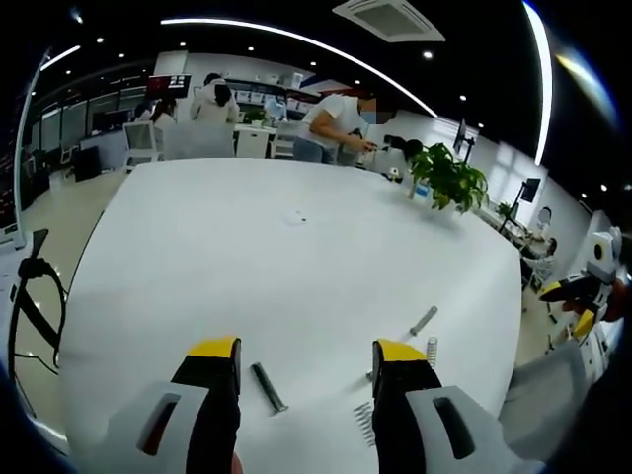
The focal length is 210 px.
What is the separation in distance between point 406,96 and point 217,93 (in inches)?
218.76

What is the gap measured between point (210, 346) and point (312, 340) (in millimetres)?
174

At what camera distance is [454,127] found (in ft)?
13.73

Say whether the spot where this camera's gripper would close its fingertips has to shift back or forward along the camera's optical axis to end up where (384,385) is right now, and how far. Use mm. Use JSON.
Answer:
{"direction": "back", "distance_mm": 45}

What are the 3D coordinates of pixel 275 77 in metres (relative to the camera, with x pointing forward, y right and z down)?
(4.172, -0.972, -4.508)

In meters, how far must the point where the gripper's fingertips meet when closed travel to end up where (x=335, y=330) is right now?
0.15

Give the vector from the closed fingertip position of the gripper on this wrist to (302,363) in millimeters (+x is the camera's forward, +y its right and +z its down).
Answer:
(94, -13, 74)

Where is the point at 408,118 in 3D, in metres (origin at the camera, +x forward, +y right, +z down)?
(5.208, 3.080, -4.083)

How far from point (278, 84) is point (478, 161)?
18.308ft

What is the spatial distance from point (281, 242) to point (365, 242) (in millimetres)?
200

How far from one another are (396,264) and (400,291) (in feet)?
0.30

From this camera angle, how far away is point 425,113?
15.568 ft

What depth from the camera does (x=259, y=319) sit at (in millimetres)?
246

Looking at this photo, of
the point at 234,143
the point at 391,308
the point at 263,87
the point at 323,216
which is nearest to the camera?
the point at 391,308

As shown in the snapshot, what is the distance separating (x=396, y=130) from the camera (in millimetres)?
5584

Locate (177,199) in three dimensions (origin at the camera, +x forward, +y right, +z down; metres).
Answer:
(0.441, -0.339, -0.117)

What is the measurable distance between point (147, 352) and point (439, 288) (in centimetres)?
52.1

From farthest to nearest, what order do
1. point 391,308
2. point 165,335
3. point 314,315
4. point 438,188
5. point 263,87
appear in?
point 263,87 > point 438,188 > point 391,308 > point 314,315 > point 165,335

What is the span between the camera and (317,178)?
2.776 ft

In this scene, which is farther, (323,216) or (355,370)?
(323,216)

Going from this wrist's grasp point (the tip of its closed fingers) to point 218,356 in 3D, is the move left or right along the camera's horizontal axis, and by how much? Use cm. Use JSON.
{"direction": "left", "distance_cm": 4.6}

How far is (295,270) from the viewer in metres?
0.34

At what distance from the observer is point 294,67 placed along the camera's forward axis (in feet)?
13.55

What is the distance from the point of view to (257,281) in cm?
29.8

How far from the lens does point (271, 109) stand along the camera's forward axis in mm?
3581

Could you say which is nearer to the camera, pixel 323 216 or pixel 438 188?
pixel 323 216

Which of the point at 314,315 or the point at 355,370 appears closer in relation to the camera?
the point at 355,370
